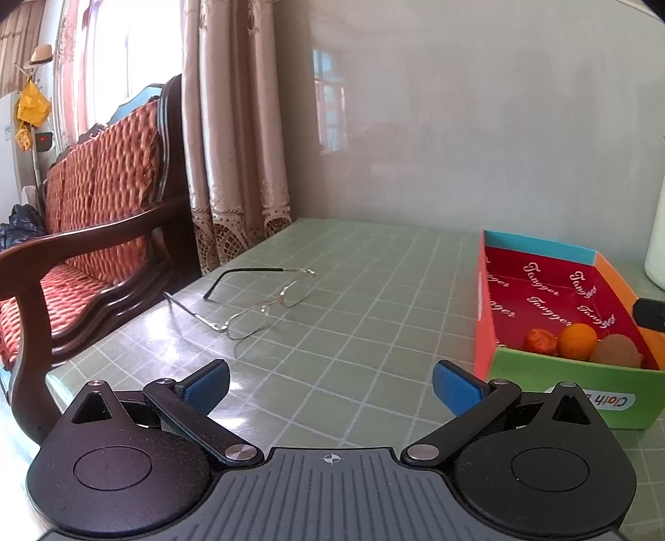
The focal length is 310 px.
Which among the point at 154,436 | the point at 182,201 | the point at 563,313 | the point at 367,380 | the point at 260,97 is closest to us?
the point at 154,436

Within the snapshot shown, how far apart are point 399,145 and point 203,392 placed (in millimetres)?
553

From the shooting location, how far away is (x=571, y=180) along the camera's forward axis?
0.405m

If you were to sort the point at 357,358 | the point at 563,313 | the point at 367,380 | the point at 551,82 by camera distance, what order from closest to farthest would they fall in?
the point at 367,380
the point at 357,358
the point at 563,313
the point at 551,82

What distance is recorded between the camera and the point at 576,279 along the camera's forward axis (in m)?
0.312

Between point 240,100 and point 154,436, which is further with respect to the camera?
point 240,100

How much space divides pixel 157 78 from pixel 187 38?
53.7cm

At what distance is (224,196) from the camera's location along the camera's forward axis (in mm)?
569

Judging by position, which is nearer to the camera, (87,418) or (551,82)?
(87,418)

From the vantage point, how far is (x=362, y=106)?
0.526m

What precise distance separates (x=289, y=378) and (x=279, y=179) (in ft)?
1.585

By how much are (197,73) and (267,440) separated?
0.634 m

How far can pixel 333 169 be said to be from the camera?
24.08 inches

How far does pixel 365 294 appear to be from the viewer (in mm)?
339

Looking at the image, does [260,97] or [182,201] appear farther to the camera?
[182,201]

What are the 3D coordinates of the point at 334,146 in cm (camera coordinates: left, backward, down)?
(-0.2, -58.8, -28.8)

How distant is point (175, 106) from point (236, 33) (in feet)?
0.744

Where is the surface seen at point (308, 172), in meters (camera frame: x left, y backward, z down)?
(0.054, -0.639, -0.249)

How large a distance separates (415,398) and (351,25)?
2.115ft

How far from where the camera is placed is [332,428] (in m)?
0.186

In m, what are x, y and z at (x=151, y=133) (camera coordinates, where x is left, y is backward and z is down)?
(0.448, -0.602, -0.381)

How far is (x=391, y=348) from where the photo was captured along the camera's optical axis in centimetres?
25.5

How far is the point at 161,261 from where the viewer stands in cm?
67.4
